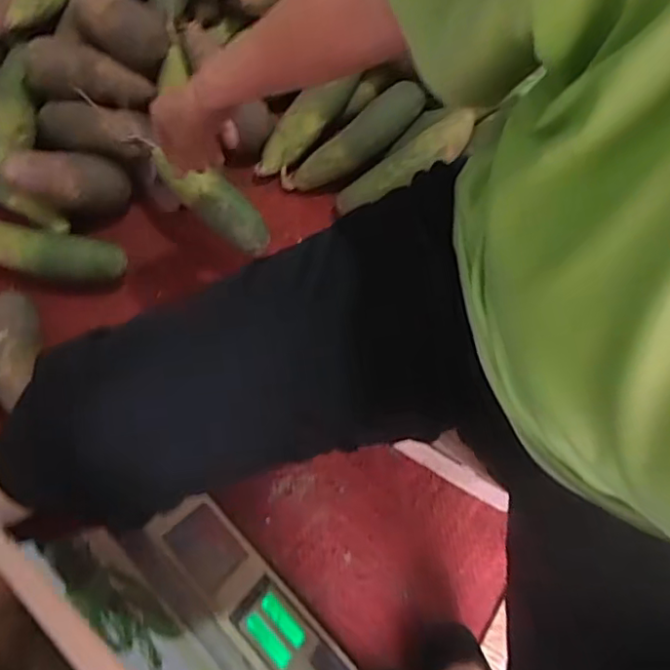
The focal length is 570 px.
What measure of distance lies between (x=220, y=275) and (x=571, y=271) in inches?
22.41

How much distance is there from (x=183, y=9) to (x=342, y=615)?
80.0 cm

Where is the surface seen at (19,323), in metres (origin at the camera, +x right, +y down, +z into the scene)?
(-0.381, -0.015, 0.650)

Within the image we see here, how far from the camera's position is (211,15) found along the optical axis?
31.93 inches

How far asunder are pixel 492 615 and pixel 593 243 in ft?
1.906

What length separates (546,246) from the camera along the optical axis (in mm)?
259

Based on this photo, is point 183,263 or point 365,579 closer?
point 365,579

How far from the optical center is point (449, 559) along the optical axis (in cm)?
70.8

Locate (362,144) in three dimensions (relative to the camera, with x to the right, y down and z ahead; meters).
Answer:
(0.032, -0.261, 0.776)

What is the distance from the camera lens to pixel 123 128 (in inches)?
26.48

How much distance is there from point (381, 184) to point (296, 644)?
21.58 inches

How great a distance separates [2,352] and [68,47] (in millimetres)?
384

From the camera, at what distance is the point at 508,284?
0.963ft

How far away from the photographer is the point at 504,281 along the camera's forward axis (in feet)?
0.974

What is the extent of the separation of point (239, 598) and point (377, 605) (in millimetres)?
163

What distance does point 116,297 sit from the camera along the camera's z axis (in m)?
0.718

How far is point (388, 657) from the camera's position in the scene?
2.156 feet

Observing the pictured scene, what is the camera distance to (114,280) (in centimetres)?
71.4

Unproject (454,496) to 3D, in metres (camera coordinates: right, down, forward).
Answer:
(0.140, 0.194, 0.731)
